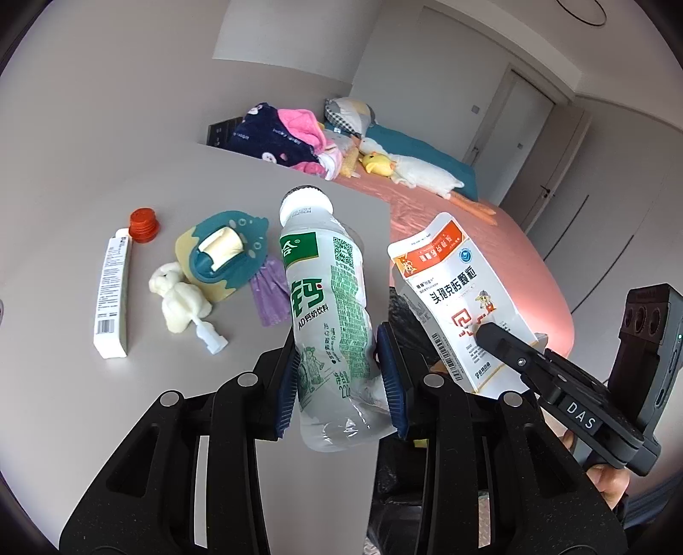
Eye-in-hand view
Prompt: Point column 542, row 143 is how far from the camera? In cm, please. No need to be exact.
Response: roughly 225 cm

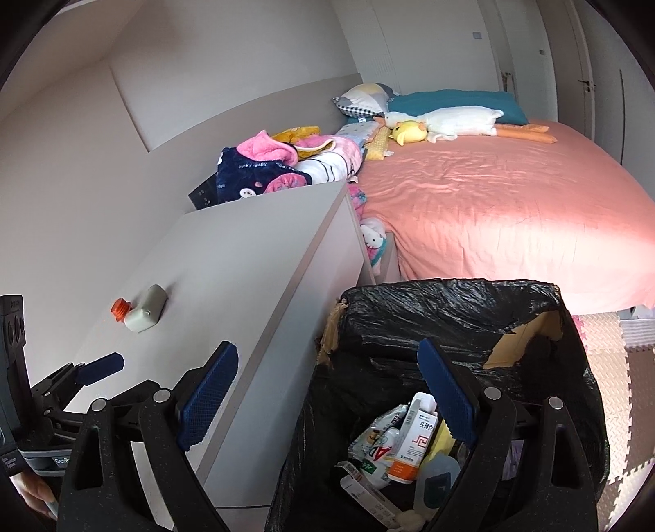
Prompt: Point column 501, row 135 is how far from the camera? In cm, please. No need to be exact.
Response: roughly 103 cm

